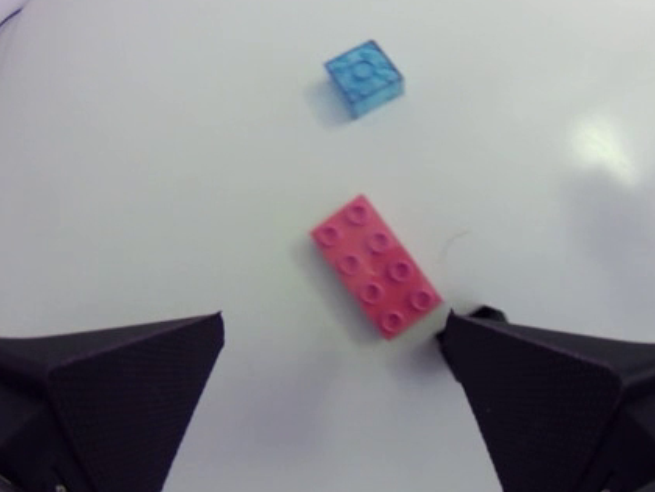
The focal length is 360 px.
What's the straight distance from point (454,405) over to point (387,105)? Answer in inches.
6.4 inches
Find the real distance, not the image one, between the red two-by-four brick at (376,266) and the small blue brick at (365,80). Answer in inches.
3.6 inches
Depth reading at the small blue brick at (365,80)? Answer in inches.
6.5 inches
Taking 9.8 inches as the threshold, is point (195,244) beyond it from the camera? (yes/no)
no
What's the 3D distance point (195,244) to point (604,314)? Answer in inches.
9.3 inches
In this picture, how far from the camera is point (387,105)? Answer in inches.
7.1 inches
